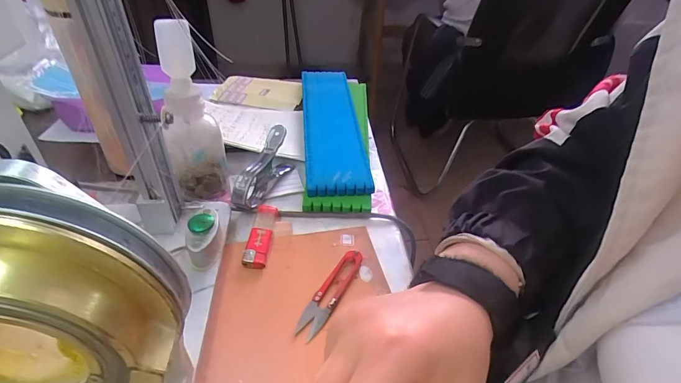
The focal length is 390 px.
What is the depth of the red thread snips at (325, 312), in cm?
35.9
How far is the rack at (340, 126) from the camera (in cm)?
55.1
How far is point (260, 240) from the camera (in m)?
0.399
